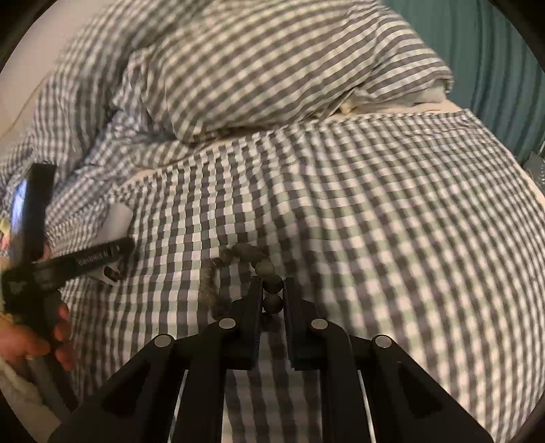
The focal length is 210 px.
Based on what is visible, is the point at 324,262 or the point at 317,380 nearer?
the point at 317,380

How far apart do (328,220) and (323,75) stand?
17.7 cm

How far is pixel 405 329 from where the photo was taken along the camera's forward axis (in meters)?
0.111

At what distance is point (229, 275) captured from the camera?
6.53 inches

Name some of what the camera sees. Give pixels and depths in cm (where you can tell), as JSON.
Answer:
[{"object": "checked sheet", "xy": [374, 221], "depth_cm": 16.4}, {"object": "teal curtain", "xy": [477, 51]}]

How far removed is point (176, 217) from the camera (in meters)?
0.213

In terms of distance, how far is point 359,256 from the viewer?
0.498 ft

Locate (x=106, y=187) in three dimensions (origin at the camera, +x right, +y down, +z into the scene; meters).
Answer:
(-0.309, -0.076, 0.296)

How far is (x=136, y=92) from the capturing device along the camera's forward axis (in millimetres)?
185

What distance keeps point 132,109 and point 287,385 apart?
359mm

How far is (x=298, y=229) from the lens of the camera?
166 mm

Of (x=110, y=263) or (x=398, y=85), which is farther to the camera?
(x=398, y=85)

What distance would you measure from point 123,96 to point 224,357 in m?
0.330

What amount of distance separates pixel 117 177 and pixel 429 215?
44.7cm

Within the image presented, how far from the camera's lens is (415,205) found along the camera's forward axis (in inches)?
6.29

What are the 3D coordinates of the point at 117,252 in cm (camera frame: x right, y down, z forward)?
(-14.1, 2.1, 15.1)

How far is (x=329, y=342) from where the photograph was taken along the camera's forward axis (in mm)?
64
